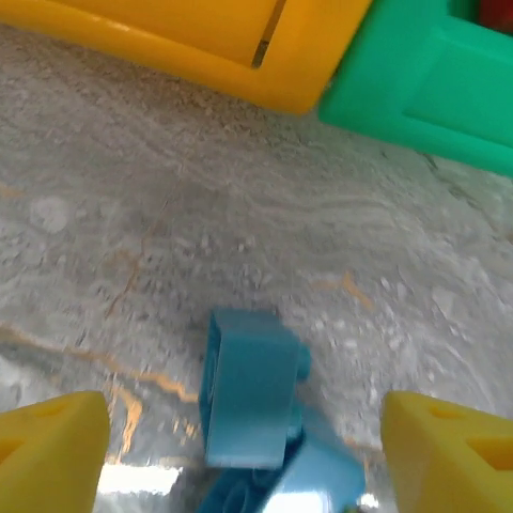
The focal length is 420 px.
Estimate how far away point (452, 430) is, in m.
0.070
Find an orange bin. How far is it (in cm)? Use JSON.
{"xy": [158, 43], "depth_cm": 8.7}
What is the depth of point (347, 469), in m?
0.104
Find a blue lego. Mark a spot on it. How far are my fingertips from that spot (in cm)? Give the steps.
Where the fingertips would meet: pixel (244, 414), depth ≈ 9.3 cm
Blue lego: pixel (252, 379), depth ≈ 9.8 cm
Ahead = object depth - fingertip depth = 9.8 - 9.3 = 0.5 cm
Right of the fingertips ≈ 0.2 cm
Down from the fingertips ≈ -0.6 cm
Total distance = sqrt(ahead^2 + right^2 + down^2) = sqrt(0.5^2 + 0.2^2 + (-0.6)^2) = 0.8 cm
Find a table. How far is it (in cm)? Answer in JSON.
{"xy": [51, 214], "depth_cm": 11.9}
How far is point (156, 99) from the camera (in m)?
0.120
